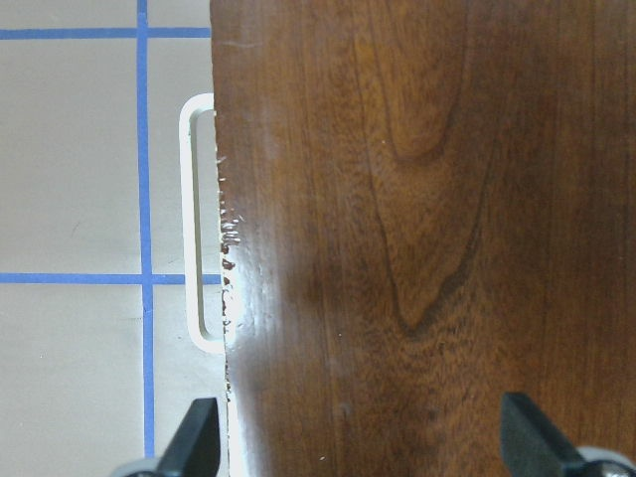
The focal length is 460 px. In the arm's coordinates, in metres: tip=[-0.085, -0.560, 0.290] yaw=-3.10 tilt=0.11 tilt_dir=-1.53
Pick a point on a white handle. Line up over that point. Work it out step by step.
White handle: at (202, 103)
Going straight down, the gripper lands at: (345, 347)
Gap right in the image: about -0.086 m
Gap up in the image: about 0.146 m
Image right, in the arm's axes = (cos(yaw), sin(yaw)) = (cos(-3.10), sin(-3.10)) = (-0.999, -0.042)
Image up, in the arm's axes = (-sin(yaw), cos(yaw)) = (0.042, -0.999)
Move = gap right * image right + gap up * image up = -0.086 * (-0.999, -0.042) + 0.146 * (0.042, -0.999) = (0.092, -0.142) m
Goal = tip + move = (-0.085, -0.560) + (0.092, -0.142) = (0.007, -0.702) m
Distance to move = sqrt(0.092^2 + (-0.142)^2) = 0.169 m
Lined up before moving (within 0.02 m)? 0.169 >= 0.02, so no
